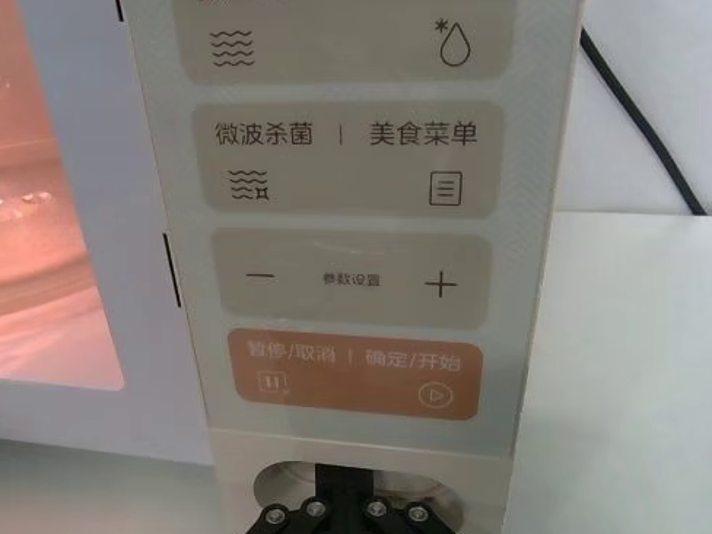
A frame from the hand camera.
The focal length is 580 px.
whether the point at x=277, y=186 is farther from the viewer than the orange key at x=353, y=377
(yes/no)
no
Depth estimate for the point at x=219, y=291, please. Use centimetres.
12.9 cm
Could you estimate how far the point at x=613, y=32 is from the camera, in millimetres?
358 mm
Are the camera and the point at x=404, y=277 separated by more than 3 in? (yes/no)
yes
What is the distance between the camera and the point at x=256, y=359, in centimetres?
13.8 cm
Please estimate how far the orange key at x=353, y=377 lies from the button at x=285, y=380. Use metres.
0.017 m
